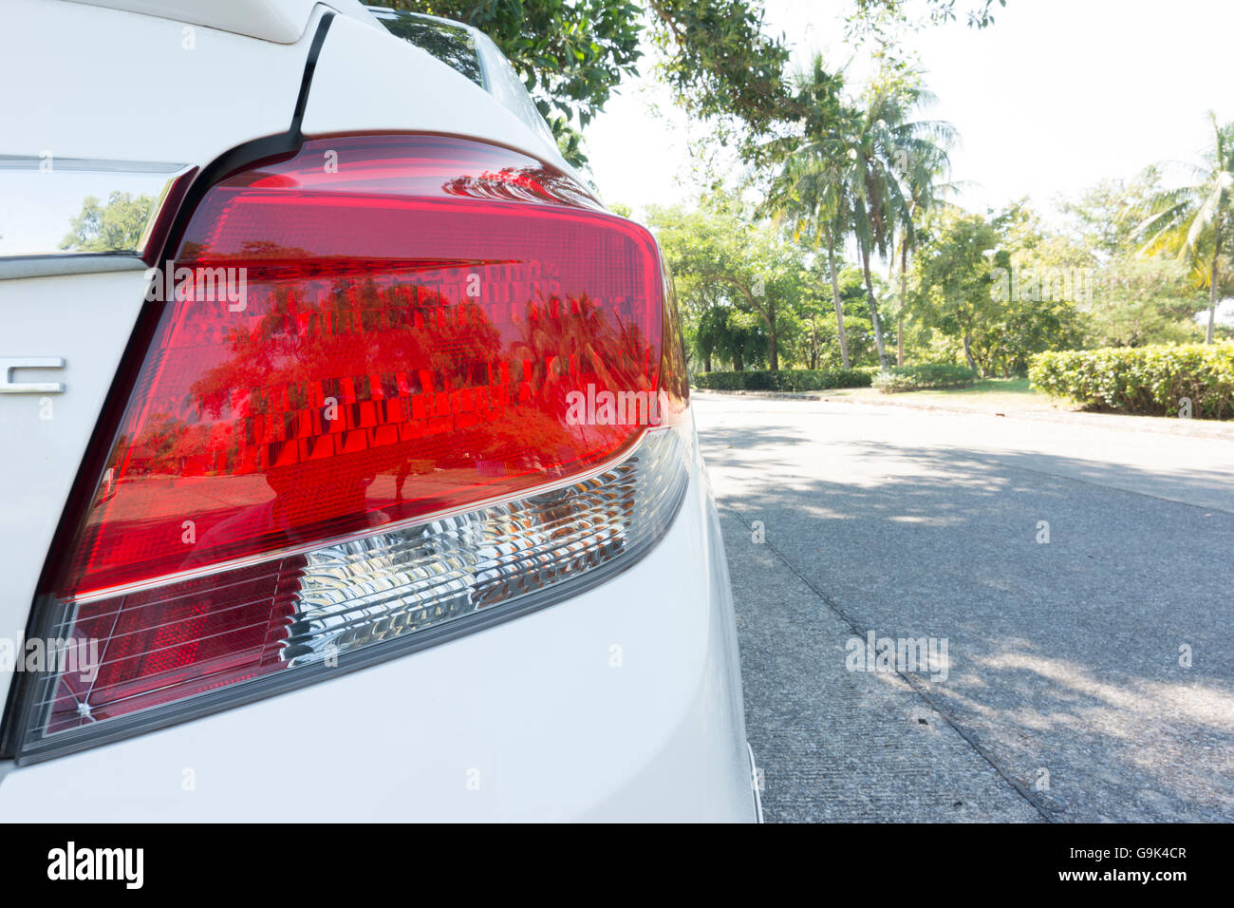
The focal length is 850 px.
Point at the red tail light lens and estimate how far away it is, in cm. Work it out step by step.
Position in the image: (369, 418)
Edge pixels: (33, 724), (636, 225)
Size in pixels = √((636 − 33)² + (724 − 225)²) = 783 px
Real size ≈ 42.5 cm
Depth = focal length × real size / size in pixels = 850 × 42.5 / 783 = 46.1 cm
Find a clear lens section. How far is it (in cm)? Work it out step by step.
Position in the image: (348, 595)
Edge pixels: (37, 699), (683, 487)
Size in pixels = √((683 − 37)² + (699 − 487)²) = 680 px
Real size ≈ 36.8 cm
Depth = focal length × real size / size in pixels = 850 × 36.8 / 680 = 46.0 cm
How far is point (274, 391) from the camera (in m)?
0.457
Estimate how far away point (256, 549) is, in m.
0.457
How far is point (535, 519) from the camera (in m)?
0.470
